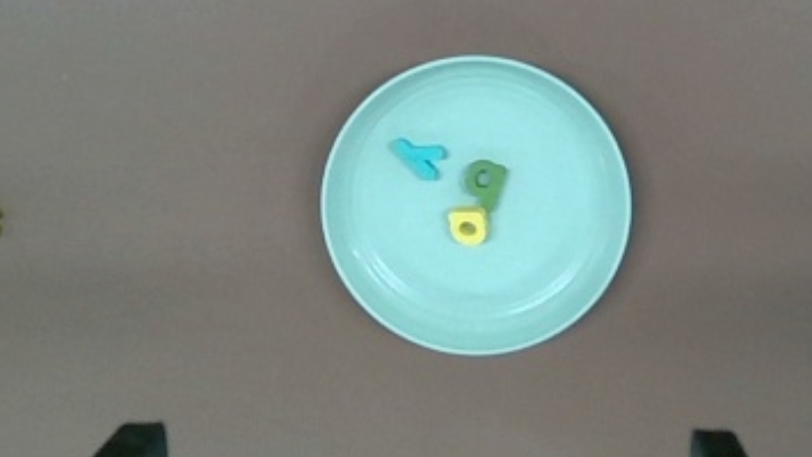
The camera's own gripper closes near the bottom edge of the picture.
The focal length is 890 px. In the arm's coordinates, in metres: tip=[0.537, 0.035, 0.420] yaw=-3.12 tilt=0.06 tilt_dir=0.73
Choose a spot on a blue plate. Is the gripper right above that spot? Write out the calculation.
Blue plate: pixel (497, 295)
Going straight down, the gripper lands at: (501, 120)
Offset right in the picture ≈ -0.005 m
Offset up in the picture ≈ -0.120 m
Picture right, in the arm's axes = (cos(yaw), sin(yaw)) = (cos(-3.12), sin(-3.12)) = (-1.000, -0.022)
Picture up, in the arm's axes = (-sin(yaw), cos(yaw)) = (0.022, -1.000)
Move = offset right · picture right + offset up · picture up = -0.005 · (-1.000, -0.022) + (-0.120) · (0.022, -1.000) = (0.002, 0.120) m
Goal = tip + move = (0.537, 0.035) + (0.002, 0.120) = (0.539, 0.155) m
Length of the move = √(0.002² + 0.120²) = 0.120 m
Lined up (within 0.02 m)? 0.120 ≥ 0.02, so no
